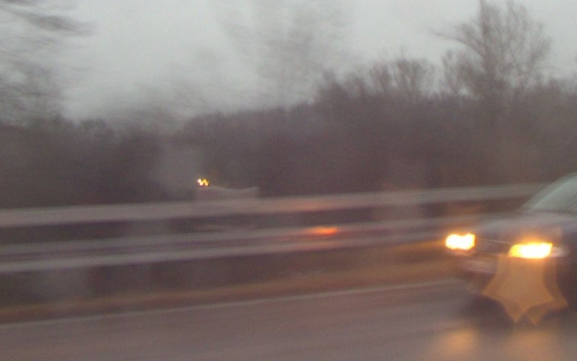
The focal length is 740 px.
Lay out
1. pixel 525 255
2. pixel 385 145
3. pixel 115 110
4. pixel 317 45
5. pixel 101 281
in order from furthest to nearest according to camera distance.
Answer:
1. pixel 317 45
2. pixel 385 145
3. pixel 115 110
4. pixel 101 281
5. pixel 525 255

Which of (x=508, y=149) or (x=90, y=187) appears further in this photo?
(x=508, y=149)

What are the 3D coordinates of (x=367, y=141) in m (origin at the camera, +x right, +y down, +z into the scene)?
(1.66, -0.80, 15.38)

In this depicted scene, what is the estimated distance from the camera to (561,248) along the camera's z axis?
754 cm

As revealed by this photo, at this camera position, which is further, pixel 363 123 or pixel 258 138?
pixel 363 123

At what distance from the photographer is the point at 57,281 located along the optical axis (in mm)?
13118

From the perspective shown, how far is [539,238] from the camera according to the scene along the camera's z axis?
7.61 meters

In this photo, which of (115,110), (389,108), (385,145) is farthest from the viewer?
(389,108)

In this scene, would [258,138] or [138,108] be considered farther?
[258,138]

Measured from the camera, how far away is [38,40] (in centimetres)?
1489

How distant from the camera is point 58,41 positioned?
14.9 m

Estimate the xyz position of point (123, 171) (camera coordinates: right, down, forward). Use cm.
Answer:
(-297, -16, 1349)

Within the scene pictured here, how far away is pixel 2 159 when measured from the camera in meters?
12.7

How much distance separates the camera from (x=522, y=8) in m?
68.6

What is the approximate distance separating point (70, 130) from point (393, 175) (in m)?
6.49

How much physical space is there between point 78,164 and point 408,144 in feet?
23.2

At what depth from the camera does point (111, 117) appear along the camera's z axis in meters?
14.0

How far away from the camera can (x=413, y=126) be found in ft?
53.0

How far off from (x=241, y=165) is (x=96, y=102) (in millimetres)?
2957

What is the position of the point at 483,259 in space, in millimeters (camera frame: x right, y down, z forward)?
(2124, 825, 8073)

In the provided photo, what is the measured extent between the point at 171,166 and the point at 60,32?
4577mm

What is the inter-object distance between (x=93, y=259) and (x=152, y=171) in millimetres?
4224

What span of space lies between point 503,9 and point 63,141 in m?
63.8
